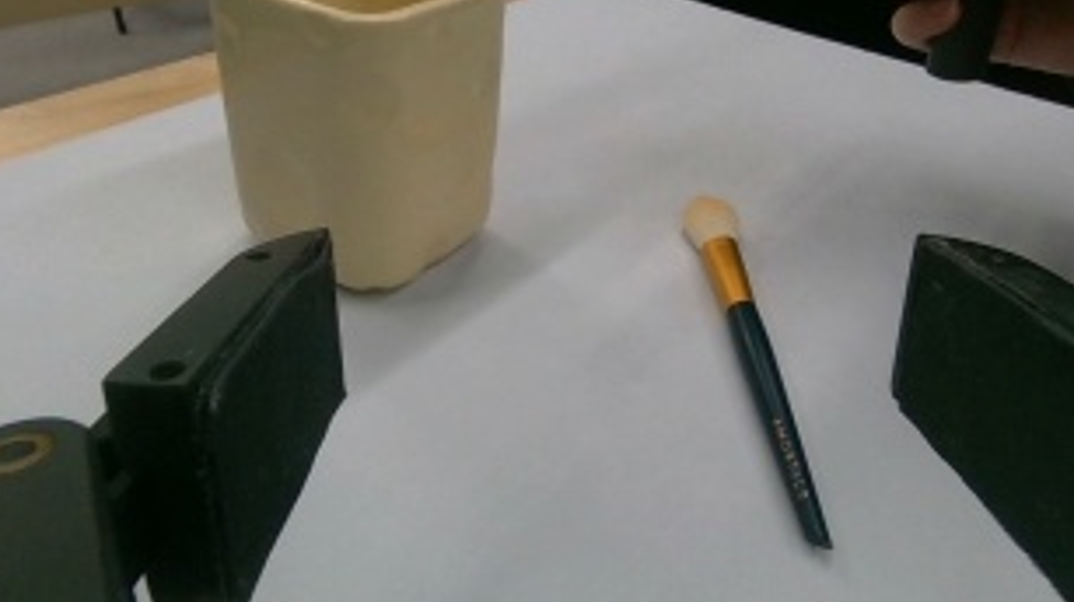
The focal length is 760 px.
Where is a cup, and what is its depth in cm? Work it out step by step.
Position in the image: (369, 145)
Edges: (225, 112), (495, 112)
Size in the image = 495 - 225 = 270 px
Physical size: about 9.7 cm
Distance from the camera = focal length * physical size / size in the image = 760 * 9.7 / 270 = 27.3 cm
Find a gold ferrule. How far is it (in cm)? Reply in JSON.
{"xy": [718, 250], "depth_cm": 32.6}
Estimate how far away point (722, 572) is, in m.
0.216
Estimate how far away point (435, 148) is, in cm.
27.3
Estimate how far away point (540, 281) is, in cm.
31.6
